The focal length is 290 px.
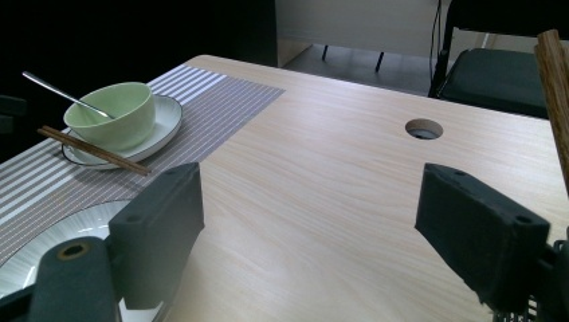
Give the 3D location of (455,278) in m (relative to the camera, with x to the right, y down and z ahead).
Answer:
(0.152, 0.105, 0.255)

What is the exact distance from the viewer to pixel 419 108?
0.446 m

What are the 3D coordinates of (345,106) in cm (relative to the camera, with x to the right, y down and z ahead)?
(10.0, -8.6, 47.4)

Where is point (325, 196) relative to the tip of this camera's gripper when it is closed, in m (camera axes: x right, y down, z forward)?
(0.040, 0.036, 0.228)

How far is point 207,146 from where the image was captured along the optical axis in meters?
0.437

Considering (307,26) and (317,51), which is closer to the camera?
(307,26)

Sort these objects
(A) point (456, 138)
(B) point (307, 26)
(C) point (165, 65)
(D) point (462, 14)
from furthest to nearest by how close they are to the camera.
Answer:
(B) point (307, 26) → (C) point (165, 65) → (D) point (462, 14) → (A) point (456, 138)

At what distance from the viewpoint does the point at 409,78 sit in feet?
5.874

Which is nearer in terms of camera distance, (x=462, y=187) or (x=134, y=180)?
(x=462, y=187)

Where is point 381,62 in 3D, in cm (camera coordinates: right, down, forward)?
(66.8, -66.4, 198.1)

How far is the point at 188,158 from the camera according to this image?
0.420m

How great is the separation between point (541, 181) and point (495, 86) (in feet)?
2.249

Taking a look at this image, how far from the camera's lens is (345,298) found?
0.254 meters

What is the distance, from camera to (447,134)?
0.394m

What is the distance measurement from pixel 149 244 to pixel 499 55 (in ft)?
4.108

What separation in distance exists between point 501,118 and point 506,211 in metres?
0.431

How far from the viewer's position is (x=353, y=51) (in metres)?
2.165

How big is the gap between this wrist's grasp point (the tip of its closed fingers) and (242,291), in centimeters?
20.0

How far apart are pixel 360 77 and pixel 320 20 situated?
44.8cm

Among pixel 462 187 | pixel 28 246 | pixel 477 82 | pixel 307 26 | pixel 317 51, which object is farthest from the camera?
pixel 317 51

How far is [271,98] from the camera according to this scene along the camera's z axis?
518 millimetres

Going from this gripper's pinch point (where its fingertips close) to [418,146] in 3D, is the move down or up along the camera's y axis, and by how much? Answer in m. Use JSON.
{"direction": "up", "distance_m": 0.023}

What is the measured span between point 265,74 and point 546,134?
0.459 meters

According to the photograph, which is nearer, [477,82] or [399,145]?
[399,145]

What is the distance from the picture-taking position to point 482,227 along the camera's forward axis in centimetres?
7.0

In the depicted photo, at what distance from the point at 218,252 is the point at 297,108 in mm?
275

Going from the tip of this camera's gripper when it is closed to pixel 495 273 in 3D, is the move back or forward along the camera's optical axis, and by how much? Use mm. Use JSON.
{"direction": "back", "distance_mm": 45}
